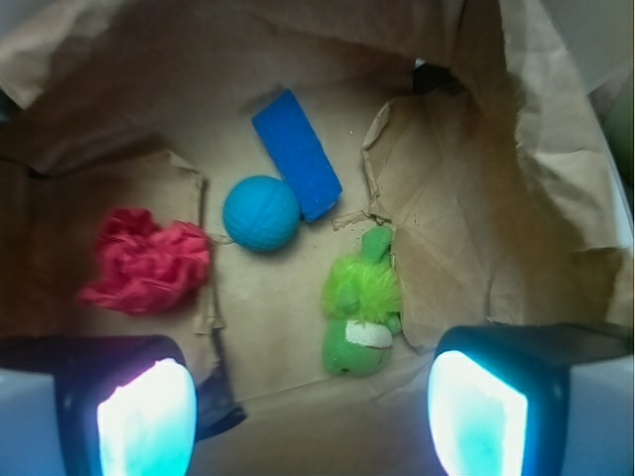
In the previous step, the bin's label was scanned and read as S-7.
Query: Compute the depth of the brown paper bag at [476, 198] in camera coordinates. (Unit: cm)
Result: The estimated depth of the brown paper bag at [476, 198] from the camera is 18.8cm.
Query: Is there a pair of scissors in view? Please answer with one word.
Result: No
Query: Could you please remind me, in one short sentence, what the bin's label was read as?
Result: The bin's label was read as S-7.
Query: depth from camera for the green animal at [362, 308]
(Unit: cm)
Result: The green animal at [362, 308] is at a depth of 15.8cm.
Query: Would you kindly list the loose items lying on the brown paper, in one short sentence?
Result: There is a blue block, a teal ball, a crumpled red item and a green fuzzy toy.
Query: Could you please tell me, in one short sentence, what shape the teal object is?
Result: The teal object is round, like a ball.
